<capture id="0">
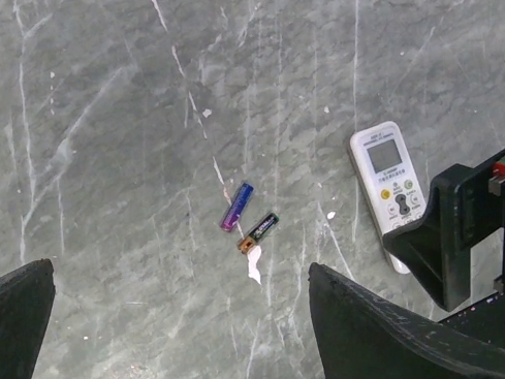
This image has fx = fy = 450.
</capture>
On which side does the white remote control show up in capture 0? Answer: Right.
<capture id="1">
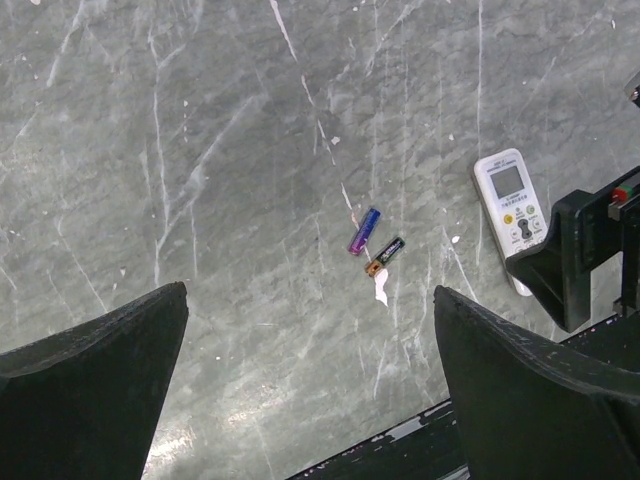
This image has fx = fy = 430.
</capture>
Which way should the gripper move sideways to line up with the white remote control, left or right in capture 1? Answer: Right.
